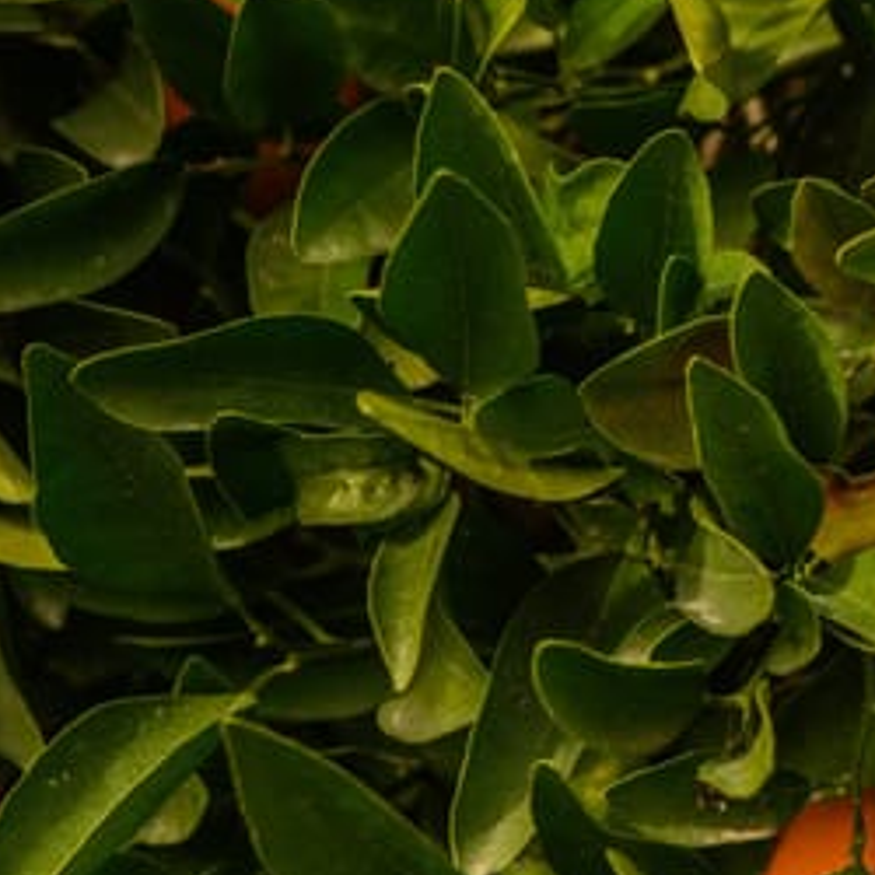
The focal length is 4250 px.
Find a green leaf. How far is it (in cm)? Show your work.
Position in the image: (239, 376)
Edge pixels: (75, 386), (390, 369)
Apparent size = sqrt((390 - 75)^2 + (386 - 369)^2) = 315 px
Real size: about 5.2 cm
Distance from the camera = focal length * real size / apparent size = 4250 * 5.2 / 315 = 70.2 cm
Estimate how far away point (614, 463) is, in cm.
70.6
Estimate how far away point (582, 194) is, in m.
0.732
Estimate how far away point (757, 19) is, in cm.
77.0
